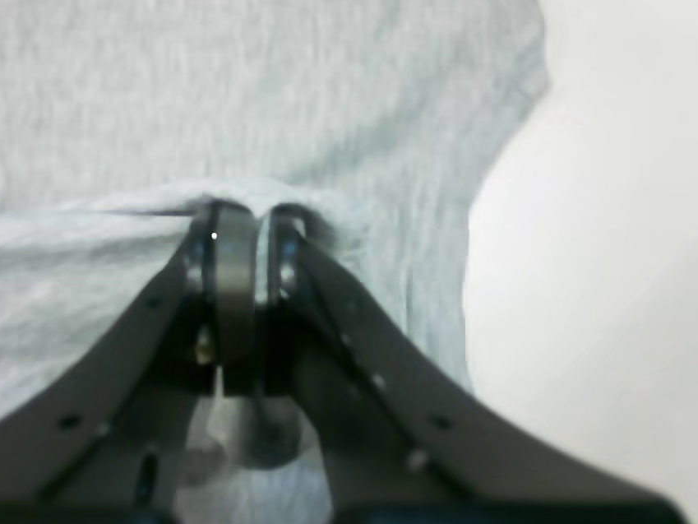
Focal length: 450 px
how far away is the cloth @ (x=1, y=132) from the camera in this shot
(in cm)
14.3 centimeters
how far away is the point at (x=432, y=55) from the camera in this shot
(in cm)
18.6 centimeters
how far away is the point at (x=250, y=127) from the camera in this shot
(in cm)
16.7 centimeters
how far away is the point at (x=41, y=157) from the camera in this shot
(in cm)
14.7 centimeters
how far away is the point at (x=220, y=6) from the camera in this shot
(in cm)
16.8 centimeters
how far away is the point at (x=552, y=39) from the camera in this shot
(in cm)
21.5 centimeters
